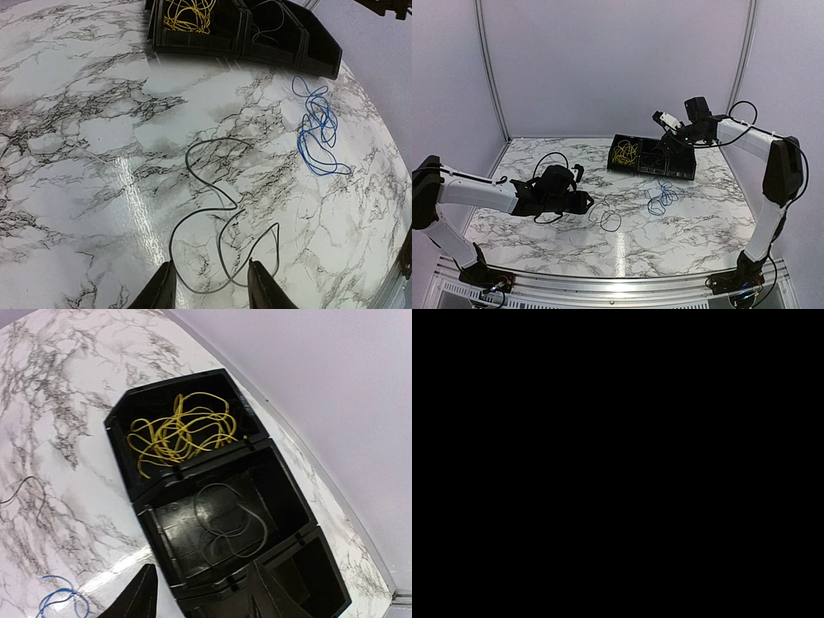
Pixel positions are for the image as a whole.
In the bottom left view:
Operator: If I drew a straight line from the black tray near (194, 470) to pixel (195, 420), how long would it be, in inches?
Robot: Around 4.7 in.
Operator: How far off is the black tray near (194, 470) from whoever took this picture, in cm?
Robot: Around 22.4 cm.
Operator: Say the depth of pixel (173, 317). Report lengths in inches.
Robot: Around 17.9 in.
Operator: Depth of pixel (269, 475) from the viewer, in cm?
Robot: Around 27.8 cm.
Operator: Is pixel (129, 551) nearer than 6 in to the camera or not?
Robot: No.
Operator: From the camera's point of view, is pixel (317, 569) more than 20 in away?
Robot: No.
